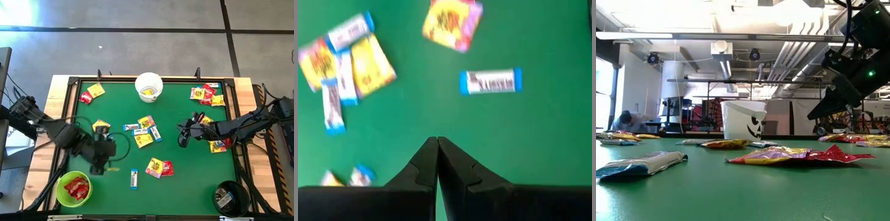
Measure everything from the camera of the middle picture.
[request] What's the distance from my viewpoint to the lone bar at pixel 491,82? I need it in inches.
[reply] 12.4 in.
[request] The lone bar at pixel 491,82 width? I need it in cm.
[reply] 3.5 cm.
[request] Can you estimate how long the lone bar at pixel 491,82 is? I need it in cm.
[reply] 9.8 cm.
